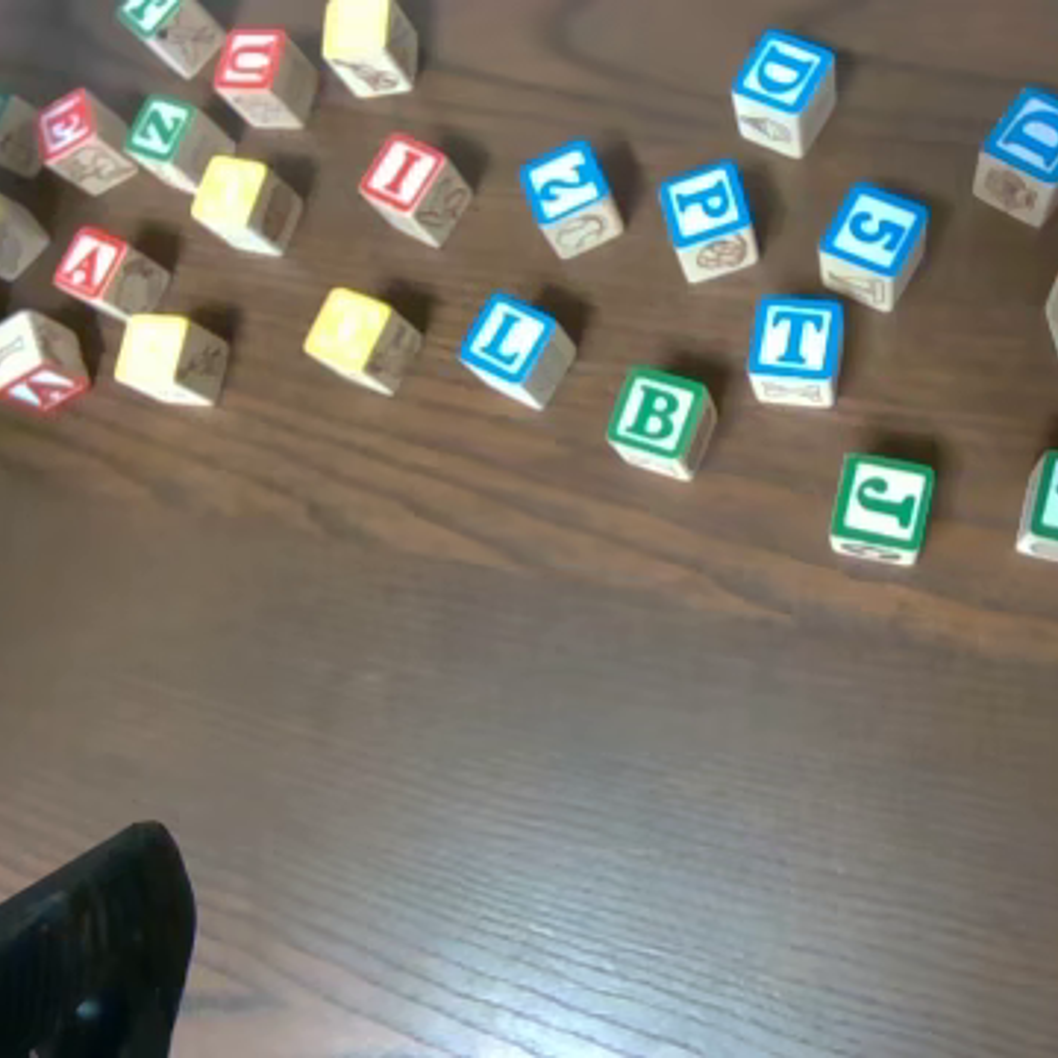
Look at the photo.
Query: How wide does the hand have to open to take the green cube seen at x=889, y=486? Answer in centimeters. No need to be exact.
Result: approximately 3 cm
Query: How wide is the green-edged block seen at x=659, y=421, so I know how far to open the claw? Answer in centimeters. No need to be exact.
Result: approximately 4 cm
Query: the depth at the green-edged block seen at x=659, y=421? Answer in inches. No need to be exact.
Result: approximately 13 in
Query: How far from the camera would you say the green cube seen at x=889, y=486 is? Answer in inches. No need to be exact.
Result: approximately 13 in
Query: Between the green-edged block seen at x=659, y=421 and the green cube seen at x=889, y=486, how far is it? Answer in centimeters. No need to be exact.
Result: approximately 8 cm
